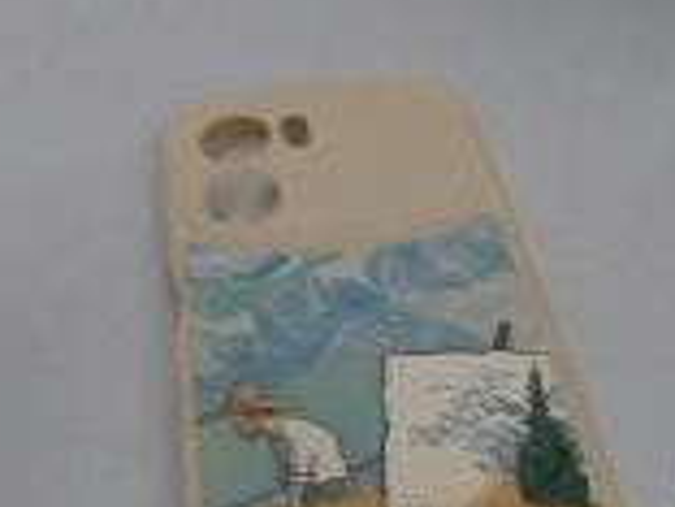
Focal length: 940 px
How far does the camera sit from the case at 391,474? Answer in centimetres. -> around 18.3 cm
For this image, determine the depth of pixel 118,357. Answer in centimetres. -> around 21.1 cm
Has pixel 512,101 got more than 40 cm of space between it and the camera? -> no
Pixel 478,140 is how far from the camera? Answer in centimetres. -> around 24.9 cm
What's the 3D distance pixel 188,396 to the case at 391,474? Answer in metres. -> around 0.044 m
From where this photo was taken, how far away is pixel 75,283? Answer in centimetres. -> around 22.4 cm
